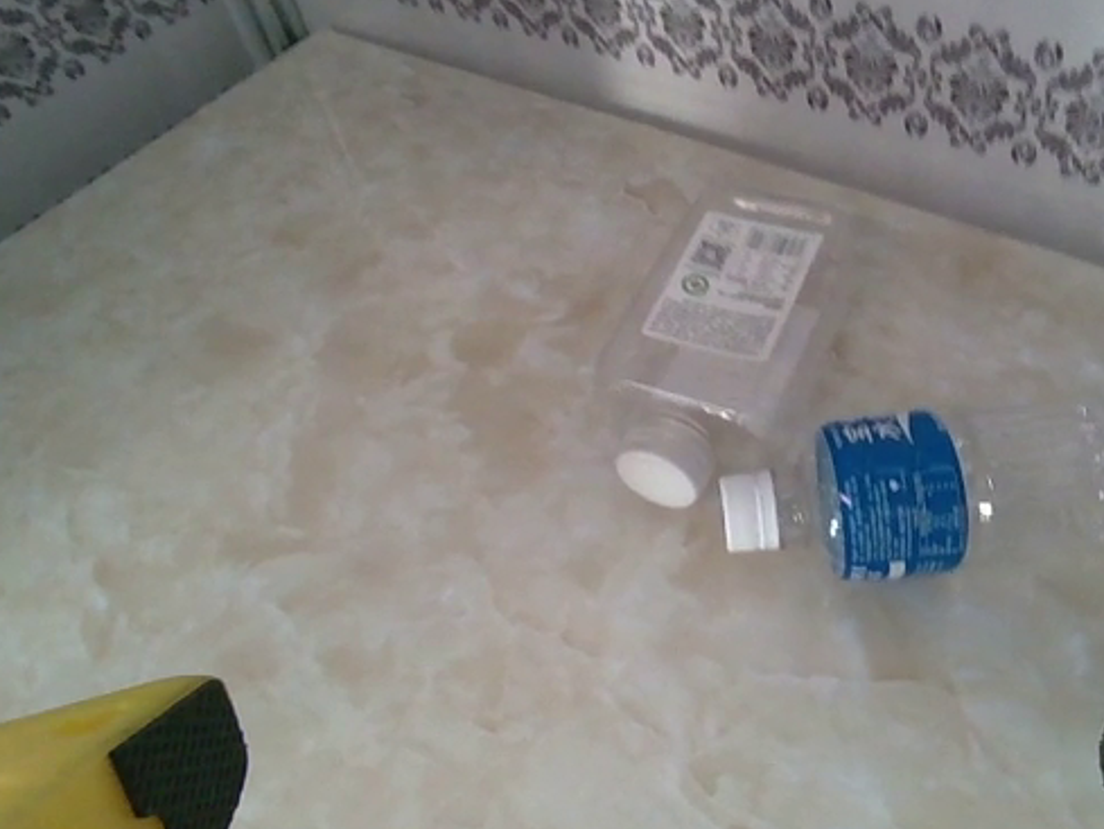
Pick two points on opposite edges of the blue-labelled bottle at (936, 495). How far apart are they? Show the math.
Actual size ≈ 5.9 cm
Endpoints: (927, 412), (944, 569)
Size in the image = sqrt((944 - 927)^2 + (569 - 412)^2) = 158 px
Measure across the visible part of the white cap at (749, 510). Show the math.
Actual size ≈ 2.9 cm
Endpoints: (745, 475), (754, 549)
Size in the image = sqrt((754 - 745)^2 + (549 - 475)^2) = 75 px
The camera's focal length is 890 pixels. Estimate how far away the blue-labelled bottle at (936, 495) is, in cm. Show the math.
Depth = focal length * actual size / size in the image = 890 * 5.9 / 158 = 33.2 cm
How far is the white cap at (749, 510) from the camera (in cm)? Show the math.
Depth = focal length * actual size / size in the image = 890 * 2.9 / 75 = 34.4 cm
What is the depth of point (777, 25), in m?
0.49
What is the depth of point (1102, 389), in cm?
41.6
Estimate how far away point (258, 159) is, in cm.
60.3
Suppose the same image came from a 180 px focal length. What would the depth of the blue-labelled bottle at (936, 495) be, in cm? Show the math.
Depth = focal length * actual size / size in the image = 180 * 5.9 / 158 = 6.7 cm
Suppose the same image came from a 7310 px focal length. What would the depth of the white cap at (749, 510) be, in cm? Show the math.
Depth = focal length * actual size / size in the image = 7310 * 2.9 / 75 = 282.7 cm
